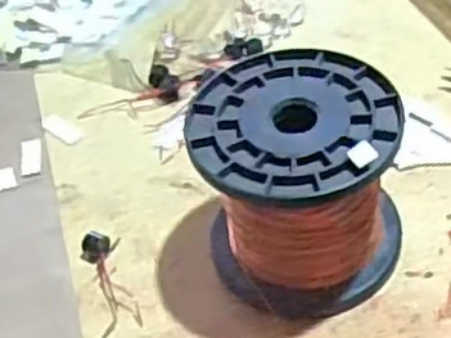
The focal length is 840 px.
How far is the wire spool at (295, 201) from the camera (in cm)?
40.1
